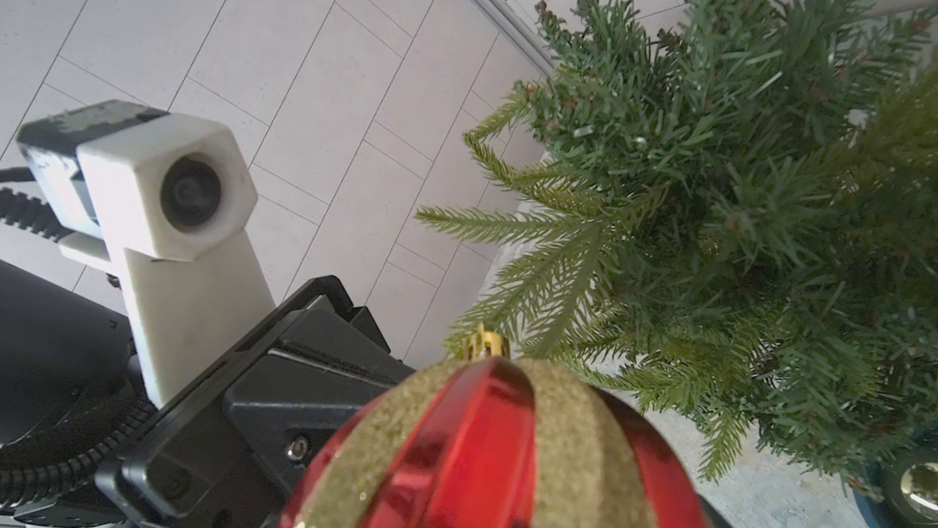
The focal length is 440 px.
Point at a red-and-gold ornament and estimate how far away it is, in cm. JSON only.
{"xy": [495, 503], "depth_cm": 5.8}
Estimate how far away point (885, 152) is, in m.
0.17
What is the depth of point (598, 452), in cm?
6.5
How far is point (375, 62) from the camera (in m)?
0.72
